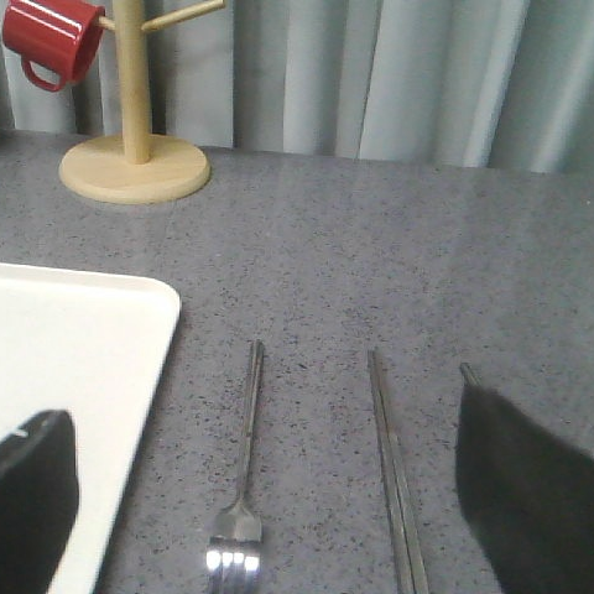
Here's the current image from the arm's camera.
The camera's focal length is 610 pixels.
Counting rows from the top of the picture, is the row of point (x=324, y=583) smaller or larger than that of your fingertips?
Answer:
larger
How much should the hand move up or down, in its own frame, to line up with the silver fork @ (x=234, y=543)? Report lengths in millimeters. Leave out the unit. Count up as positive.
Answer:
-151
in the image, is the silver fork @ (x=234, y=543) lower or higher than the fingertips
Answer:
lower
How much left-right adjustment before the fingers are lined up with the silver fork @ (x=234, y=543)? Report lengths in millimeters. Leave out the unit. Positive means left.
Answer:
16
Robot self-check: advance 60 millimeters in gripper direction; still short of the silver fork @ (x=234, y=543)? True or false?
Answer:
true
